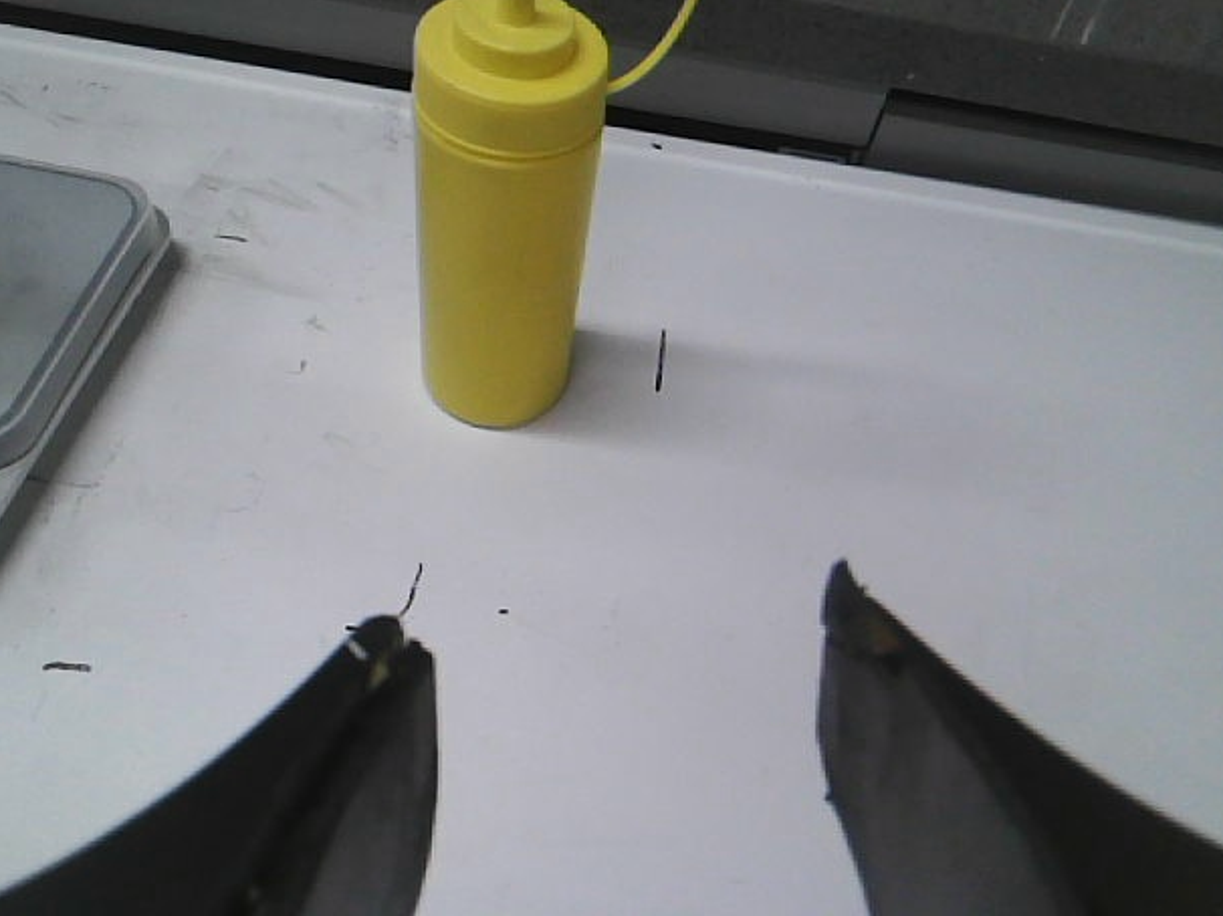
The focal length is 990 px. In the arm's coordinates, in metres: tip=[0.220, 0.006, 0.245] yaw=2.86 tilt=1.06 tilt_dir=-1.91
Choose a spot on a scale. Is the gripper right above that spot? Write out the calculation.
Scale: at (63, 245)
Spot straight below the gripper: below the image
Gap right in the image ≈ -0.204 m
Gap up in the image ≈ 0.259 m
Image right, in the arm's axes = (cos(yaw), sin(yaw)) = (cos(2.86), sin(2.86)) = (-0.961, 0.278)
Image up, in the arm's axes = (-sin(yaw), cos(yaw)) = (-0.278, -0.961)
Move = gap right * image right + gap up * image up = -0.204 * (-0.961, 0.278) + 0.259 * (-0.278, -0.961) = (0.124, -0.306) m
Target = tip + move = (0.220, 0.006) + (0.124, -0.306) = (0.344, -0.300) m
Distance to move = sqrt(0.124^2 + (-0.306)^2) = 0.330 m
Lined up (within 0.02 m)? 0.330 >= 0.02, so no
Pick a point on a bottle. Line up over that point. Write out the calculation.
Bottle: at (511, 63)
Spot straight below the gripper: below the image
Gap right in the image ≈ -0.024 m
Gap up in the image ≈ 0.214 m
Image right, in the arm's axes = (cos(yaw), sin(yaw)) = (cos(2.86), sin(2.86)) = (-0.961, 0.278)
Image up, in the arm's axes = (-sin(yaw), cos(yaw)) = (-0.278, -0.961)
Move = gap right * image right + gap up * image up = -0.024 * (-0.961, 0.278) + 0.214 * (-0.278, -0.961) = (-0.036, -0.212) m
Target = tip + move = (0.220, 0.006) + (-0.036, -0.212) = (0.184, -0.206) m
Distance to move = sqrt((-0.036)^2 + (-0.212)^2) = 0.215 m
Lined up before moving (within 0.02 m)? 0.215 >= 0.02, so no
